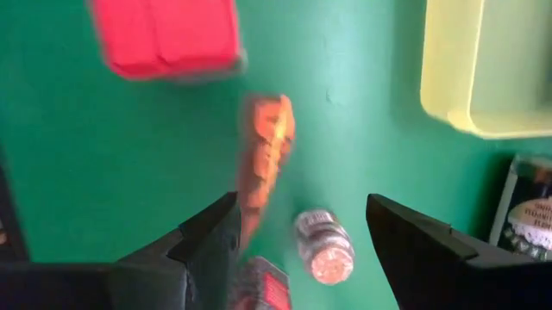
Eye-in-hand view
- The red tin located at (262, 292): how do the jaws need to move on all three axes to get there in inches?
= 1.0 left, 4.9 down, 2.9 forward
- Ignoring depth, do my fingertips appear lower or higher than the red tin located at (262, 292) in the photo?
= higher
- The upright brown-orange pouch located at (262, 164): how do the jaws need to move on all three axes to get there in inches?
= 0.7 left, 0.2 up, 1.2 forward
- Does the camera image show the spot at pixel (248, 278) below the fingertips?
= yes
